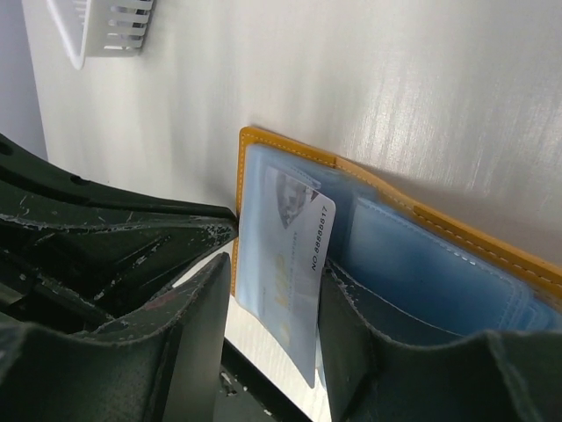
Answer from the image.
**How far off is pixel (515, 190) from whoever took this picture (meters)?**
0.095 meters

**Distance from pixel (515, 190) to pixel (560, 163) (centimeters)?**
1.2 centimeters

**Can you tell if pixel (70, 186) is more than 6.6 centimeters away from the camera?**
yes

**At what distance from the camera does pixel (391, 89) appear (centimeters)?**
11.6 centimeters

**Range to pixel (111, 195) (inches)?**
6.6 inches

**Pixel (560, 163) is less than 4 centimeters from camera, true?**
no

